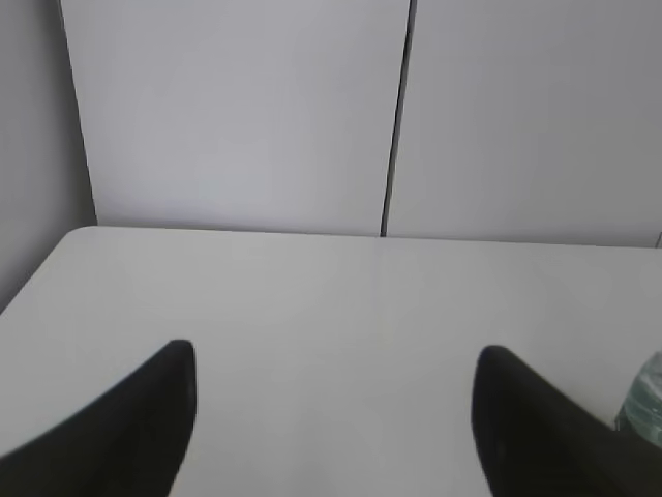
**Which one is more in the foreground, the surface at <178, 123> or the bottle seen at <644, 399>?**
The bottle seen at <644, 399>

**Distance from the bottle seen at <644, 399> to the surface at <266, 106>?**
45.7 centimeters

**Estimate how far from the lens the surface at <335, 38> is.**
55.2 centimeters

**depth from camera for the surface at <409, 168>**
63.4 centimeters

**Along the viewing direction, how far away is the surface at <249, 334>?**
49.3 centimeters

